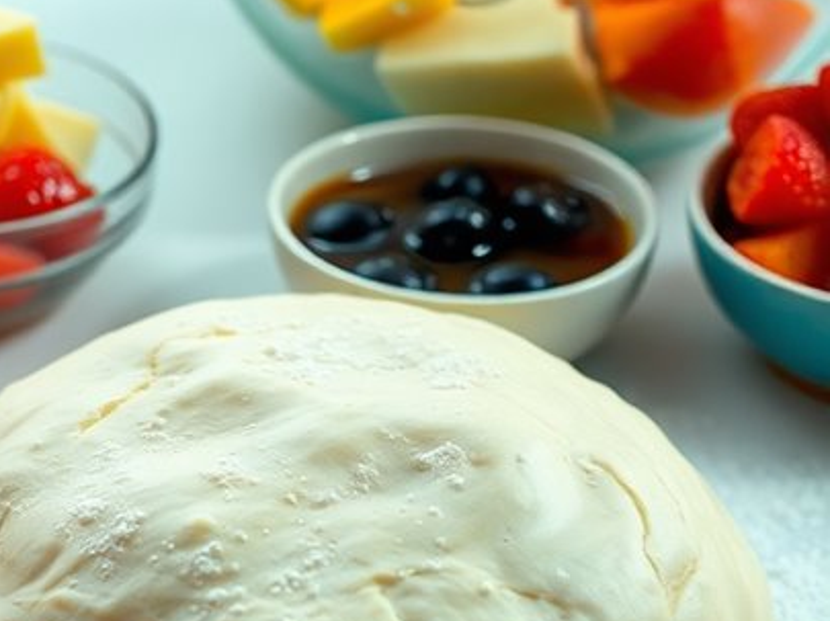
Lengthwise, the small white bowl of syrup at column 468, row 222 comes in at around 0.117 metres.
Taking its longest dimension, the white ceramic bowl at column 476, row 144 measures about 0.117 metres.
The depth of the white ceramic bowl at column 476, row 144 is 1.026 metres.
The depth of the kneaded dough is 0.813 metres.
